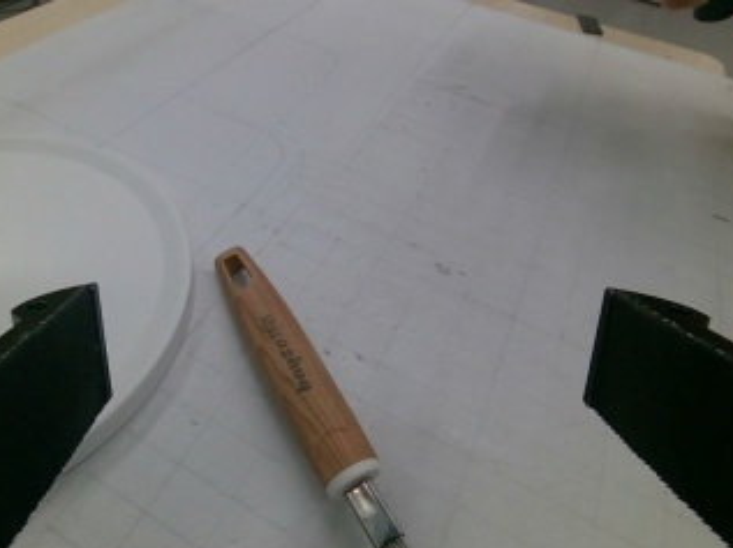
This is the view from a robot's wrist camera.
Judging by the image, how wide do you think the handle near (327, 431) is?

My estimate is 2.1 cm.

